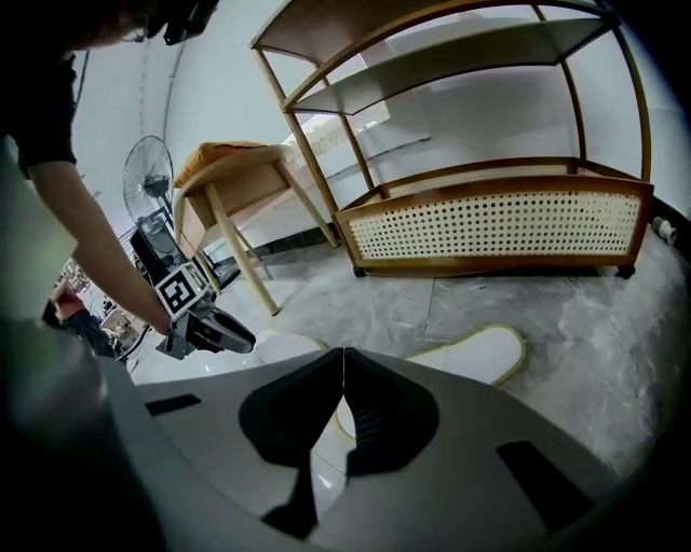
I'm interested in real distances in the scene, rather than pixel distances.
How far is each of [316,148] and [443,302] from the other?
83.8 cm

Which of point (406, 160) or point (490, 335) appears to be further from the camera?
point (406, 160)

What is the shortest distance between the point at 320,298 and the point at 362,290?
12.9 centimetres

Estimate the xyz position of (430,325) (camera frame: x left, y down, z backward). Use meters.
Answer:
(-0.146, 0.092, -0.261)

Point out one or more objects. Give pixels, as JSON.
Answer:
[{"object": "woven cane panel", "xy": [507, 221]}]

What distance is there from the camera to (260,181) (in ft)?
1.62

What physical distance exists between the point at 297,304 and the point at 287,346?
0.16 m

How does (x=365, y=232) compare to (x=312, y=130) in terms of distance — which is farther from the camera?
(x=312, y=130)

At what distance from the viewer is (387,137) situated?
421 mm

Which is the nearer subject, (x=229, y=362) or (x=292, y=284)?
(x=229, y=362)

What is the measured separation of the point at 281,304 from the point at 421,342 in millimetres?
443

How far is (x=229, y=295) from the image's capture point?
0.86 m

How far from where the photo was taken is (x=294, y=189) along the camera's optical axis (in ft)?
1.96

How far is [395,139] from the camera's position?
41.5 cm

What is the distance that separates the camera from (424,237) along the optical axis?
0.935 ft

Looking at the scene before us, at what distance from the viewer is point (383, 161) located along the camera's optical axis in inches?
19.13

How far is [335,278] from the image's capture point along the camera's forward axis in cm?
52.2

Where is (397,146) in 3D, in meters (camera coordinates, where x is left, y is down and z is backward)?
(-0.161, -0.397, -0.426)
